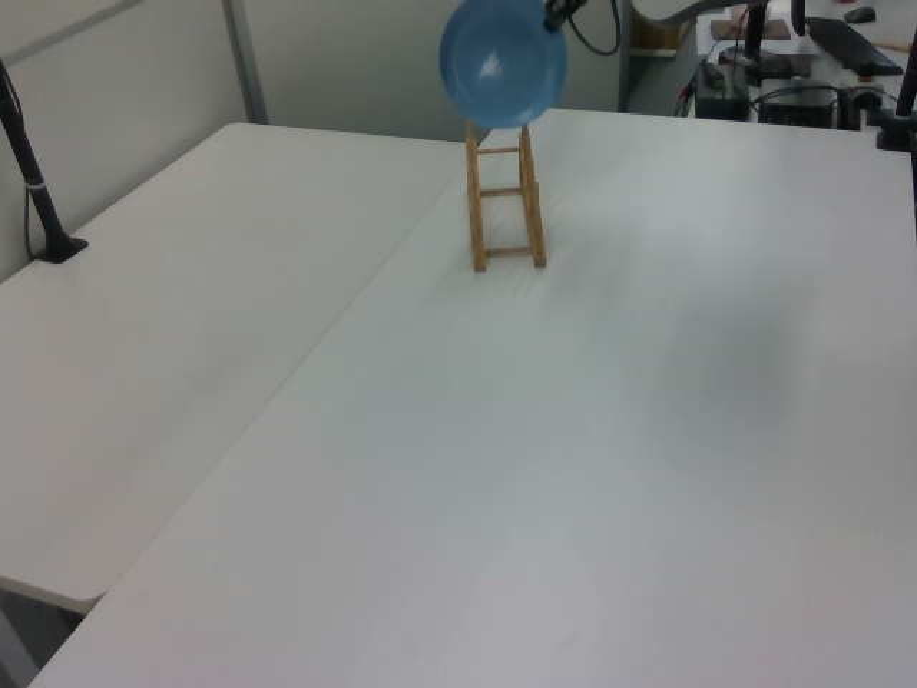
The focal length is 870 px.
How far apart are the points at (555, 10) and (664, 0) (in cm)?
23.8
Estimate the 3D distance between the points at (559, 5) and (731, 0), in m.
0.300
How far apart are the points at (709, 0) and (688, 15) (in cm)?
3.4
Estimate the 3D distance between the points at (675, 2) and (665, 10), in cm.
1.6
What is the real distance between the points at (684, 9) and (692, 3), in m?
0.012
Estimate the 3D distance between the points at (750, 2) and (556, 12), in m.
0.318
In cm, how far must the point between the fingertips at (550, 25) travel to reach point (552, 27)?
2.3
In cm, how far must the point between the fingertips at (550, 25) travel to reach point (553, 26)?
2.3
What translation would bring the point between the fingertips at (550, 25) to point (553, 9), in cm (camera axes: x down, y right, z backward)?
1.7, -0.7, 10.7
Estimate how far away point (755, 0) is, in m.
0.958
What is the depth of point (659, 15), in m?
1.021
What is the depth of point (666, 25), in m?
1.038
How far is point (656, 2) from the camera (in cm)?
100.9
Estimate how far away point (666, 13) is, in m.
1.015
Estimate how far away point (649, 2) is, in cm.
101.3
